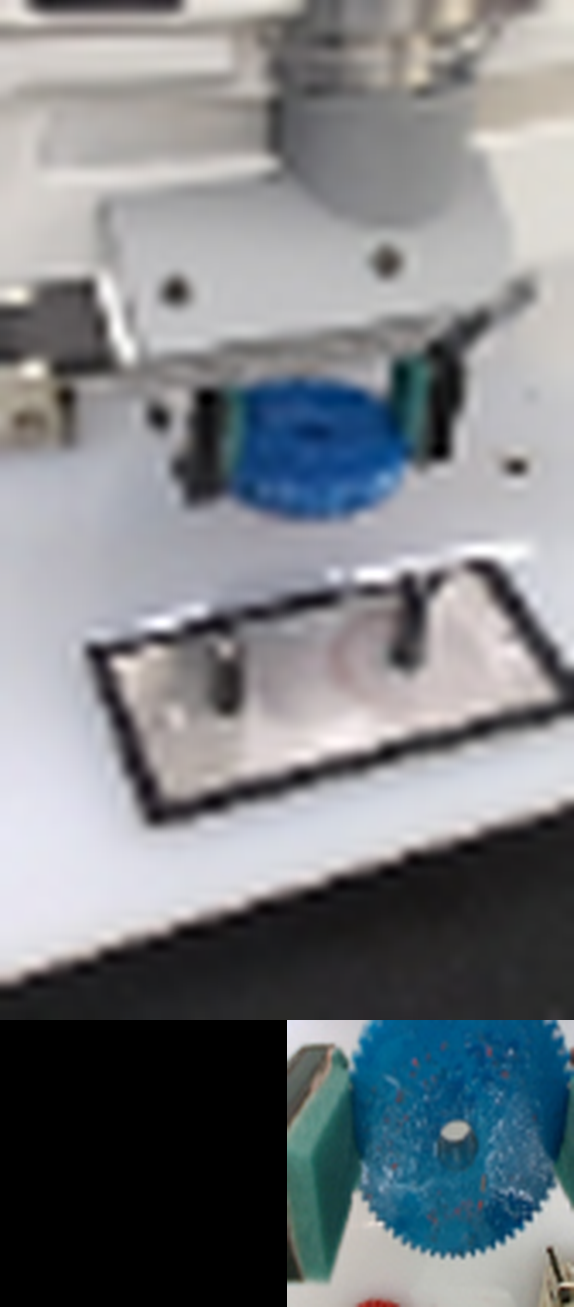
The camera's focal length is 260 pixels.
1. I need to know if the spot at <500, 1250> is closer than 700 mm to the camera.
(A) No
(B) Yes
B
2. I need to know if the spot at <531, 1254> is closer than 200 mm to the camera.
(A) Yes
(B) No
B
3. I need to know if the spot at <391, 1288> is closer than 200 mm to the camera.
(A) Yes
(B) No
B
4. I need to know if the spot at <353, 1284> is closer than 570 mm to the camera.
(A) Yes
(B) No
A
5. I need to know if the spot at <377, 1274> is closer than 160 mm to the camera.
(A) Yes
(B) No
B
